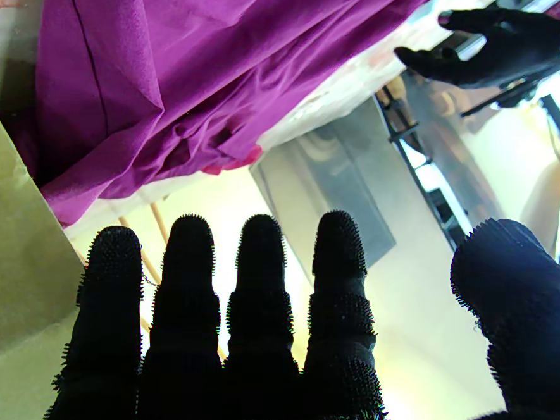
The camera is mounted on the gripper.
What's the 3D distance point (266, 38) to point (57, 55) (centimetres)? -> 13.9 centimetres
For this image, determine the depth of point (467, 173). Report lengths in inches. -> 64.5 inches
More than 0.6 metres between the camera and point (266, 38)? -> No
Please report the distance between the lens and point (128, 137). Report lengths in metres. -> 0.156 metres
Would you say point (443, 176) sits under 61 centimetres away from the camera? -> No
